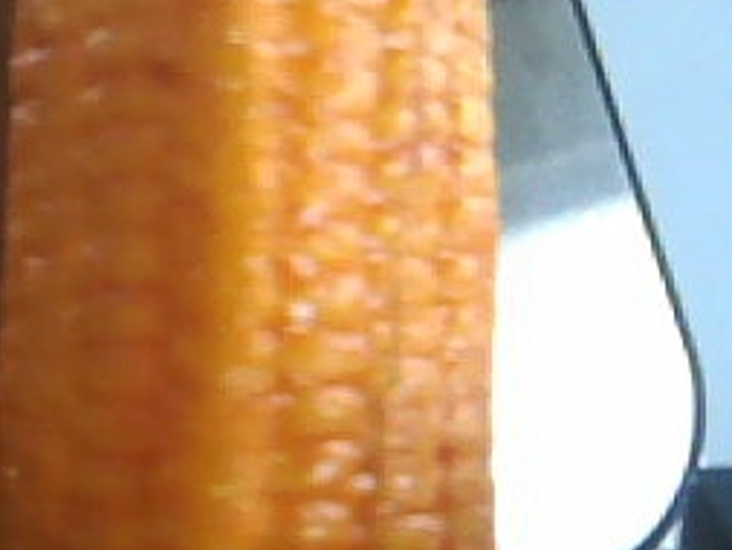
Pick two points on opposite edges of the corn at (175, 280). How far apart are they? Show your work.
Physical size ≈ 3.9 cm
Edges: (4, 280), (490, 280)
Apparent size = 490 − 4 = 486 px
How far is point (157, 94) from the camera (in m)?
0.11
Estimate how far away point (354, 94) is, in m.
0.11
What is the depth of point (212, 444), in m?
0.10
